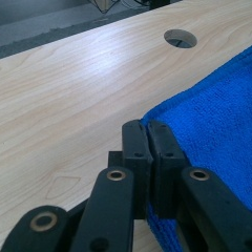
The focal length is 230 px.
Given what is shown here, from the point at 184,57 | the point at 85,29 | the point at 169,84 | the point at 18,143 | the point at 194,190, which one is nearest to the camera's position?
the point at 194,190

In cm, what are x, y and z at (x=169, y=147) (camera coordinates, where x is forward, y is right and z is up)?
(8.2, 1.6, -0.8)

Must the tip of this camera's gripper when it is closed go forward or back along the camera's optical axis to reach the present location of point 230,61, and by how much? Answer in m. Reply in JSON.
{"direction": "forward", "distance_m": 0.036}

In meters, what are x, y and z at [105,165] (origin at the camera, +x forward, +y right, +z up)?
(0.201, -0.018, -0.035)

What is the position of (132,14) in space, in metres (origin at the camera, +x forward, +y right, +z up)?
(1.534, 0.045, 0.755)

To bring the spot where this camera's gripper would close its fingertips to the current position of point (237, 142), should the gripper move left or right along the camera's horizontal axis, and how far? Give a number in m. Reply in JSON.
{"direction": "right", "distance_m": 0.054}

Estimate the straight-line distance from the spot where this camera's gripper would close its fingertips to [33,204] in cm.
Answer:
11.3

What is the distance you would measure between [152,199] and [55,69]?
0.229 meters

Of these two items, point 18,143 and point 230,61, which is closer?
point 230,61

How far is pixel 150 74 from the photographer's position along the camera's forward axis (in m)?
0.280

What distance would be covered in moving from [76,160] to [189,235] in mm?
149

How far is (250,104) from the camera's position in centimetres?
14.4

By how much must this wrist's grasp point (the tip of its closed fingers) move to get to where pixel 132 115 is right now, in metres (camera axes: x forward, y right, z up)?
(0.125, 0.000, 0.019)

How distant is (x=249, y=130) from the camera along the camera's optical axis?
133 mm

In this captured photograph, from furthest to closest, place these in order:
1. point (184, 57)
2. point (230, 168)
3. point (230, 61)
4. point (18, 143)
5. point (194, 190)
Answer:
point (184, 57)
point (18, 143)
point (230, 61)
point (230, 168)
point (194, 190)

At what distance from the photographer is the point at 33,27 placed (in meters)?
1.315

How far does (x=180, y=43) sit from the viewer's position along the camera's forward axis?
0.328 m

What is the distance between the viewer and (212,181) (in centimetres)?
6.5

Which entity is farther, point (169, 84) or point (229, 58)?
point (229, 58)

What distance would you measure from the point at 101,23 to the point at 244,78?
4.702 ft

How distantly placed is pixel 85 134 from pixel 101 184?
0.512 ft

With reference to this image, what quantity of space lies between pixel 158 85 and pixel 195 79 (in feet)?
0.164

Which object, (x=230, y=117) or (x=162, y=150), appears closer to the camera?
(x=162, y=150)

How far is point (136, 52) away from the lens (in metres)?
0.304

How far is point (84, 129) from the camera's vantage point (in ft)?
0.728

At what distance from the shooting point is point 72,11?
4.836ft

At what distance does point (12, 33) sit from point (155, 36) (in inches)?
48.30
